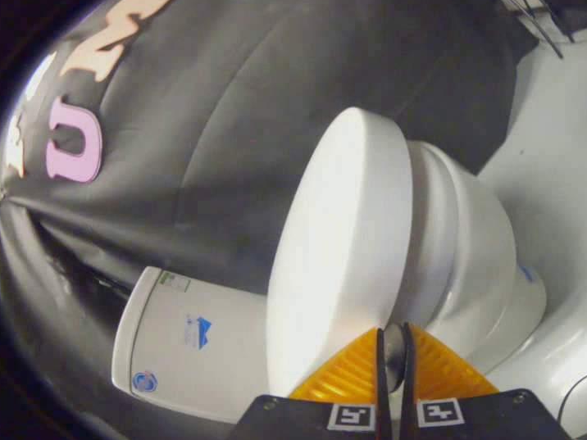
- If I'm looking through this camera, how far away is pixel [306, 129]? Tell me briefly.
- The range from the camera to pixel [306, 129] is 55.8 centimetres.
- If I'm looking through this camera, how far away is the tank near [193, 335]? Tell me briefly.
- The range from the camera to the tank near [193, 335] is 41.5 centimetres.
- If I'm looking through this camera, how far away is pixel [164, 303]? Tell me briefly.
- The range from the camera to pixel [164, 303] is 45.2 centimetres.
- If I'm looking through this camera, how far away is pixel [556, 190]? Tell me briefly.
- The range from the camera to pixel [556, 190] is 31.0 centimetres.
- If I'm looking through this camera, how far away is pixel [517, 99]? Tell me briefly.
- The range from the camera to pixel [517, 99] is 46.2 centimetres.
